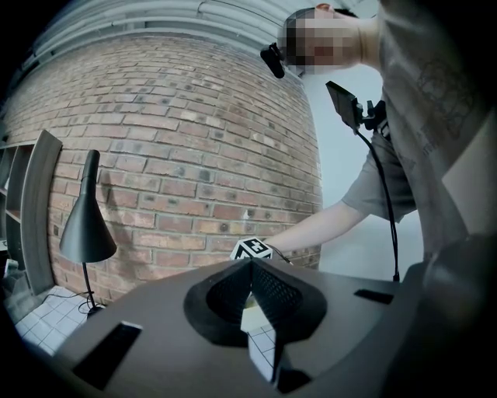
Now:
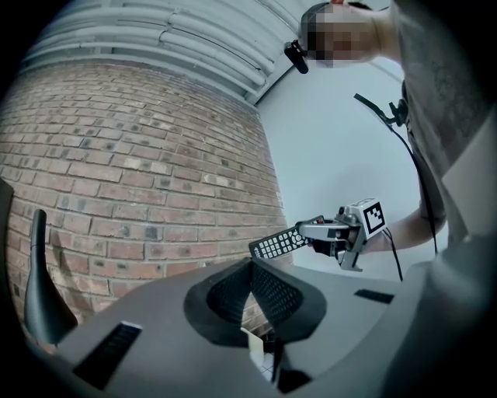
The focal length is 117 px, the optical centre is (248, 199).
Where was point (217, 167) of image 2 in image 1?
[264, 128]
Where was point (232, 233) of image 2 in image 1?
[273, 189]
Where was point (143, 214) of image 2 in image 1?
[198, 159]
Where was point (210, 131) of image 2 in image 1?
[257, 95]
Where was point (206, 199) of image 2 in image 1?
[254, 154]
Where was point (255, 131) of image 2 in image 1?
[300, 101]
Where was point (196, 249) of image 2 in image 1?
[241, 196]
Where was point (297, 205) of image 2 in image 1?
[336, 178]
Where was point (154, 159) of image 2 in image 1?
[208, 114]
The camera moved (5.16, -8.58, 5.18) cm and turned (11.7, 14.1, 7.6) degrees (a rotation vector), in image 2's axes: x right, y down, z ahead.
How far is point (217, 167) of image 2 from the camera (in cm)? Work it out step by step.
Same point in image 1: (264, 128)
Lens distortion: too large to triangulate
Depth by eye ≈ 54.6 cm
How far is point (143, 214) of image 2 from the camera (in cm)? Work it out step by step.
Same point in image 1: (198, 159)
Lens distortion: too large to triangulate
Depth by eye ≈ 30.0 cm
